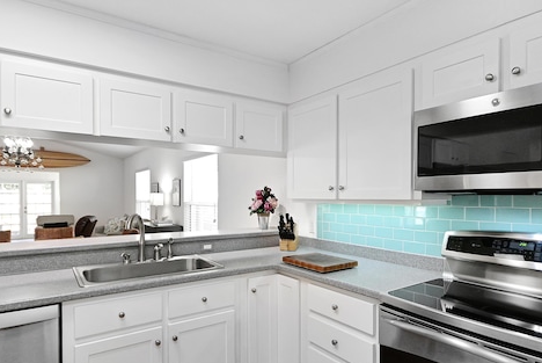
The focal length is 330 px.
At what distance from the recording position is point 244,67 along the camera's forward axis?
260 cm

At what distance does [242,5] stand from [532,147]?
1.63 metres

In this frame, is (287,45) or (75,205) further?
(75,205)

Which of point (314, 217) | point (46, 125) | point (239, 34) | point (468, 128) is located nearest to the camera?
point (468, 128)

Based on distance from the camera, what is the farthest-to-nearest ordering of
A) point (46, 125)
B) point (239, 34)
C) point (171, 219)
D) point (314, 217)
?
1. point (171, 219)
2. point (314, 217)
3. point (239, 34)
4. point (46, 125)

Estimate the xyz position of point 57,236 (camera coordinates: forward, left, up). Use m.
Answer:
(4.48, 2.90, -0.75)

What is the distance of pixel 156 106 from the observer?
2.22 meters

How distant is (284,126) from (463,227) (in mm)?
1536

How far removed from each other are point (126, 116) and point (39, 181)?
7214 millimetres

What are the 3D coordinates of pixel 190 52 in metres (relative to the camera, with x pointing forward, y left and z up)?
(2.37, 0.56, 0.89)

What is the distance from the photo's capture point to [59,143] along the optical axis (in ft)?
25.2

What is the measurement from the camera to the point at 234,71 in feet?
8.38

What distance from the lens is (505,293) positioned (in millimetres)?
1501

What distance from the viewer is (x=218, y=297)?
1966 millimetres

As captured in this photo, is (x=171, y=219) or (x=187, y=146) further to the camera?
(x=171, y=219)

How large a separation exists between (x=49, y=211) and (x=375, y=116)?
8.37 m

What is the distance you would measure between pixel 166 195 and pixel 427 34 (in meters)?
5.75

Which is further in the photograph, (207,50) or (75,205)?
(75,205)

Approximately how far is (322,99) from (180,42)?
1.06 meters

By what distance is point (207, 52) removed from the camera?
2.44 metres

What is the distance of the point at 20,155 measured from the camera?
5352 millimetres

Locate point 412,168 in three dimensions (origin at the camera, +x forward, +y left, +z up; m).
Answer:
(1.79, -0.77, 0.07)

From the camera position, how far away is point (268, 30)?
2.27 meters
